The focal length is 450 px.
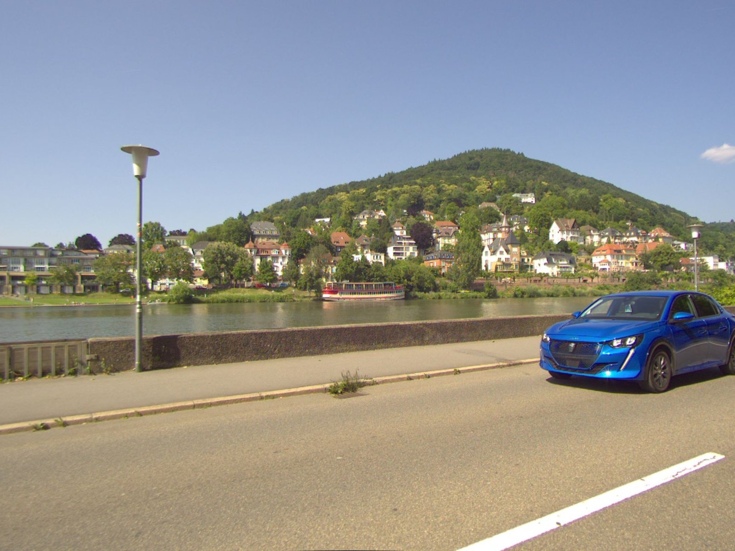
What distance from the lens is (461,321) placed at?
12.6 m

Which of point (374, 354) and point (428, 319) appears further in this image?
point (428, 319)

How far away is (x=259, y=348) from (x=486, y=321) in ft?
22.3

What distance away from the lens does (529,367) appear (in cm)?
811

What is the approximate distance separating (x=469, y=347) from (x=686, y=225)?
14.8m

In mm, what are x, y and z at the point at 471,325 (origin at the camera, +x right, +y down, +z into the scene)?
(2905, 1352, 12789)

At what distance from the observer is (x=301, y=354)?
31.2 ft

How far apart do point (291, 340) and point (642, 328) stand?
6.53 metres

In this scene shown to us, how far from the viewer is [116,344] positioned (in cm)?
800

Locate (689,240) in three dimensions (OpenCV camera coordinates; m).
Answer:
(13.70, -1.43, 19.76)

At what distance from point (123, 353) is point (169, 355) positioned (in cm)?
79

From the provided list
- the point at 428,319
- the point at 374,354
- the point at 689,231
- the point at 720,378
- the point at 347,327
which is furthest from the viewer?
the point at 689,231

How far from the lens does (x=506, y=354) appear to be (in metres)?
9.35

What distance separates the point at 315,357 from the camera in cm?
920

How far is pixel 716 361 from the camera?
27.2 feet

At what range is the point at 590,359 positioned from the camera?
8.26m

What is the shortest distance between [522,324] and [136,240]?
10.8 m

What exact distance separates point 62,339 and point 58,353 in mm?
247

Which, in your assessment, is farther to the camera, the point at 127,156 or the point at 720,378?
the point at 127,156

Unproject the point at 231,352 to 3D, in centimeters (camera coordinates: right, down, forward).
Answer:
(-278, 152, 913)

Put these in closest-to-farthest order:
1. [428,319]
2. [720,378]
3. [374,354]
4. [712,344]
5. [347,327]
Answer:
[720,378]
[712,344]
[374,354]
[347,327]
[428,319]

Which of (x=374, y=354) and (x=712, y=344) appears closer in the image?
(x=712, y=344)

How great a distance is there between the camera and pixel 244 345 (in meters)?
9.25
